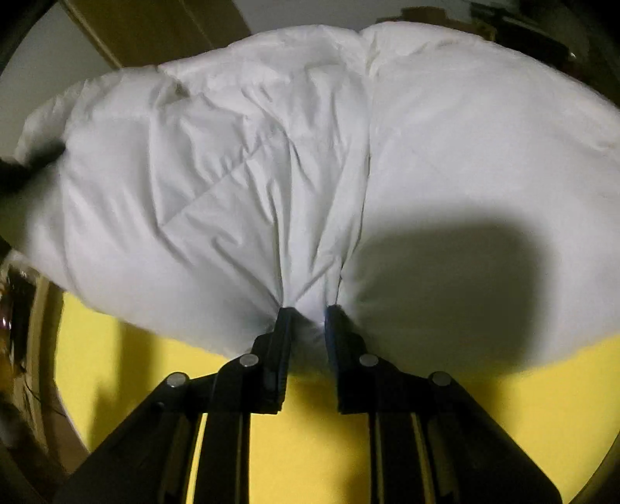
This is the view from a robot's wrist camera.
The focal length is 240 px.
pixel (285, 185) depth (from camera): 5.2 in
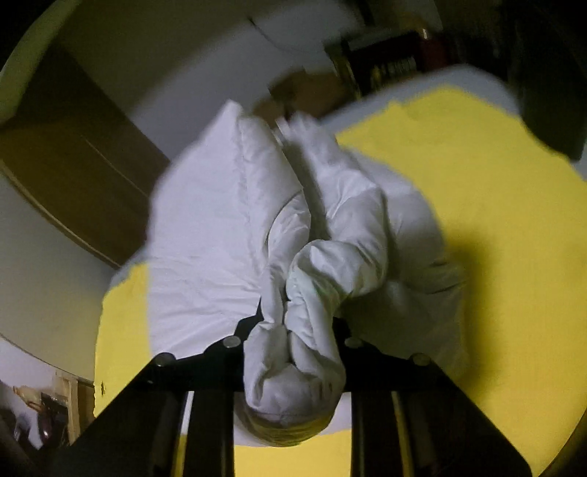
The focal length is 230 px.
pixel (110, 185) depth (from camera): 33.3 in
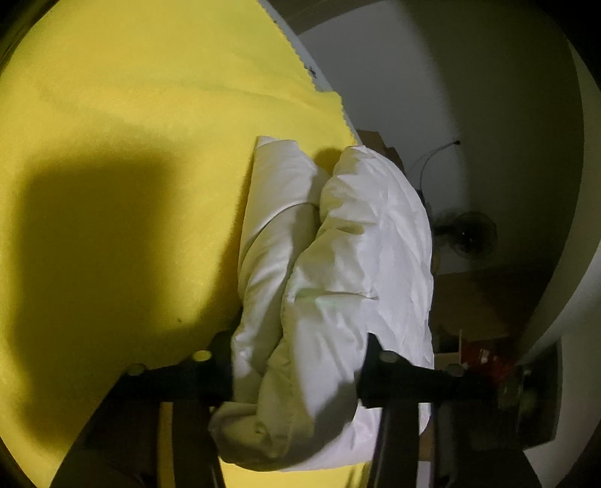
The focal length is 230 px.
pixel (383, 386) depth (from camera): 2.6 in
